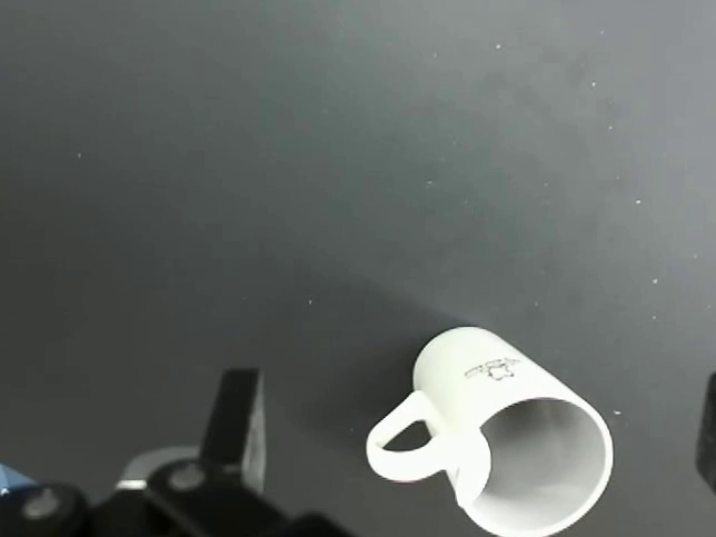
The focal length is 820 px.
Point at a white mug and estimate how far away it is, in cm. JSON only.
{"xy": [470, 467], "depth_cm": 41.5}
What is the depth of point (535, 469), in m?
0.478
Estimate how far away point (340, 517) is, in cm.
56.0
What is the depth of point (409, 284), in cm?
51.6
